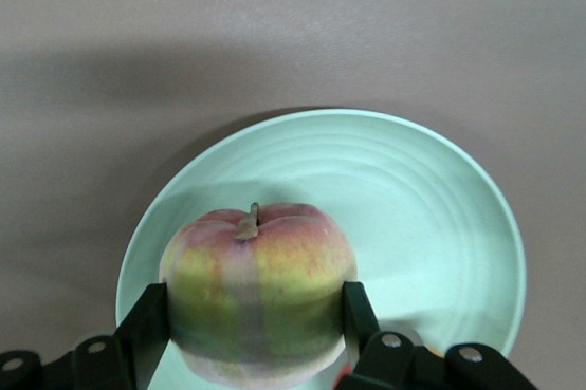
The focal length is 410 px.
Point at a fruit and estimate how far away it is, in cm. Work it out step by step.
Position in the image: (255, 278)
Opposite edges: (169, 314), (354, 279)
Span in pixels = sqrt((354 - 169)^2 + (314 - 279)^2) = 188 px
Real span ≈ 6.9 cm
Distance = focal length * real span / span in pixels = 410 * 6.9 / 188 = 15.0 cm
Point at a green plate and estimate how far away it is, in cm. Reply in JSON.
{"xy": [426, 222], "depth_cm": 24.0}
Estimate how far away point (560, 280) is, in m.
0.26
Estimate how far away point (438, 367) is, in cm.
10.8
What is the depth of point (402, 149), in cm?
22.2
